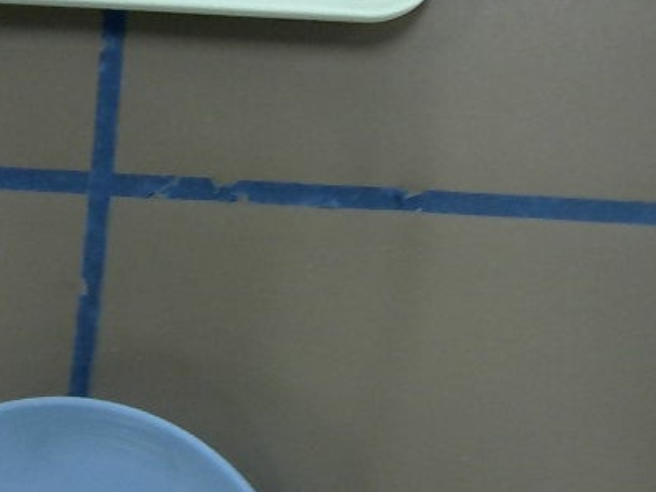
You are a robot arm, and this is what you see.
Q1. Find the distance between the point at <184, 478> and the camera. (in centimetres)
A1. around 31.7cm

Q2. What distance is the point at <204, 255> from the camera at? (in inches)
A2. around 12.9in

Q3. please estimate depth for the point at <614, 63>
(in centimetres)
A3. around 32.2cm

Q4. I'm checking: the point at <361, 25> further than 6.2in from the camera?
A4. yes

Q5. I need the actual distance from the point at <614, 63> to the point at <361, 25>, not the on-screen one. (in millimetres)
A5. around 111mm

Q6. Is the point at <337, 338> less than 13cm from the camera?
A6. no

